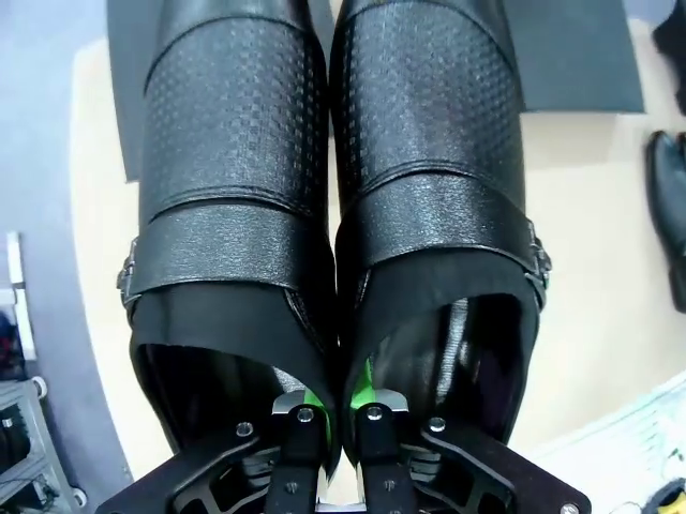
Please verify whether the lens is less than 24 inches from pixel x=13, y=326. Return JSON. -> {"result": false}
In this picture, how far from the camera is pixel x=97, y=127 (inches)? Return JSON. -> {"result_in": 13.8}
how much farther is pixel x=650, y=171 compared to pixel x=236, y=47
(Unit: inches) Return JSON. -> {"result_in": 12.1}
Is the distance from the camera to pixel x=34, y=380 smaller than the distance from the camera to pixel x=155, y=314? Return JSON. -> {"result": false}
